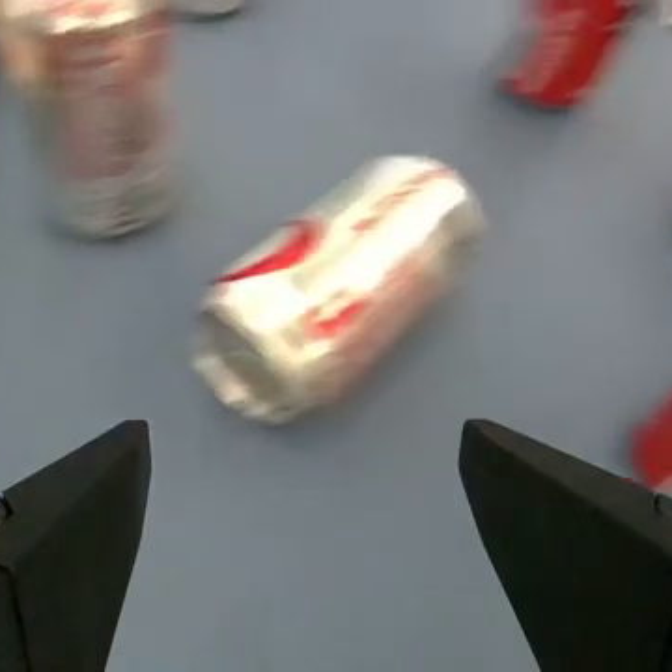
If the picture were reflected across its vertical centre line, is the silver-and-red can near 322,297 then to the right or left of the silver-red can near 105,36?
left
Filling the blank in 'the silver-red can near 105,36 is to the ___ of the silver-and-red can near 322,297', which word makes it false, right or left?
right
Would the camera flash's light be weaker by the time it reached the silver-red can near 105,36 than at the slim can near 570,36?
no
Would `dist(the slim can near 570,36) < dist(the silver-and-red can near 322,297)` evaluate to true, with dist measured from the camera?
no
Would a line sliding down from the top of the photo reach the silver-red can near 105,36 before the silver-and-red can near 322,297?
yes
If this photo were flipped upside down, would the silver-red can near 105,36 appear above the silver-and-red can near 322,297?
no
